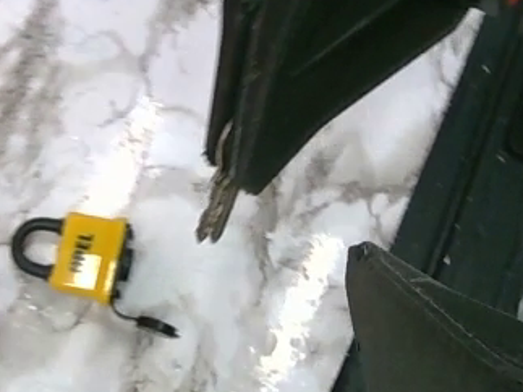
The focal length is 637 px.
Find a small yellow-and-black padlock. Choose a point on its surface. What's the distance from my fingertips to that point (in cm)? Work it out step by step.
Where the fingertips would meet: at (164, 258), depth ≈ 14.9 cm
Small yellow-and-black padlock: at (78, 258), depth ≈ 34.2 cm
Ahead = object depth - fingertip depth = 34.2 - 14.9 = 19.3 cm
Right of the fingertips ≈ -5.5 cm
Down from the fingertips ≈ 2.5 cm
Distance = √(ahead² + right² + down²) = √(19.3² + (-5.5)² + 2.5²) = 20.2 cm
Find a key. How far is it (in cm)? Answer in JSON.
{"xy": [217, 206], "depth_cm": 18.8}
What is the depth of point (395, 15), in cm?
17.8
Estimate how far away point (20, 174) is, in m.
0.379
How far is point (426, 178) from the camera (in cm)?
42.8
